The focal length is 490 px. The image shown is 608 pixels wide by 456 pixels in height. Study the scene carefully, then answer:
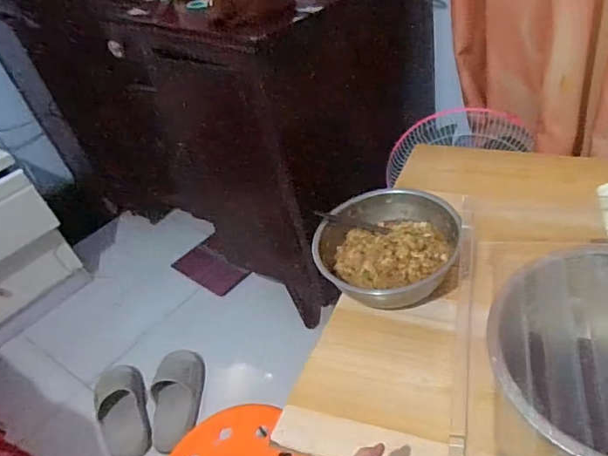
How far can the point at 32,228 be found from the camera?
1.55 m

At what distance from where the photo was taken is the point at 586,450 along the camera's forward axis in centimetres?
40.4

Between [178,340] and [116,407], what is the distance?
52.6cm

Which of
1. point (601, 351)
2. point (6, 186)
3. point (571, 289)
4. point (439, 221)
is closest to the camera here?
point (601, 351)

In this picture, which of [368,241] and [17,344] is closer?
[368,241]

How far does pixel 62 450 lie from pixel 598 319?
123.0 cm

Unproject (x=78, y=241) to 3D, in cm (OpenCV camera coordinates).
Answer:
(-68.3, 4.7, 168.5)

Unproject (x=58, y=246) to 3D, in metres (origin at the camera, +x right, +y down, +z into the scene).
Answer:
(-0.715, 0.061, 1.632)

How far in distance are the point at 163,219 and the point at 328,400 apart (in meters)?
1.30

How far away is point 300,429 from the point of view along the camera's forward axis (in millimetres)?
632

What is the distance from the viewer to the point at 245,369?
1.93 m

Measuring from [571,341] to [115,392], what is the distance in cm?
116.5

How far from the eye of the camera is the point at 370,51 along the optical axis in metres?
1.07

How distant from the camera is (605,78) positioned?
920 millimetres

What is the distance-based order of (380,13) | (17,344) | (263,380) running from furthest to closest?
(263,380) → (17,344) → (380,13)

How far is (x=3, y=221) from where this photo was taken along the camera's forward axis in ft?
4.88

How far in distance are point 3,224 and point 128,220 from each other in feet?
1.20

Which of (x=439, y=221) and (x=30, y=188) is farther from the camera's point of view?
(x=30, y=188)

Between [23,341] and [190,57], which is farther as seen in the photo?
[23,341]

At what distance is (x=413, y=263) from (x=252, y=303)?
1.30 m

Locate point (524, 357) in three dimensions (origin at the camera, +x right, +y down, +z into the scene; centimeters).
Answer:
(23.8, 13.9, 48.6)

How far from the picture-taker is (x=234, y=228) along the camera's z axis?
1.47m

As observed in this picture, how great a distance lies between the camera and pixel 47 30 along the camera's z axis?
148.3 cm
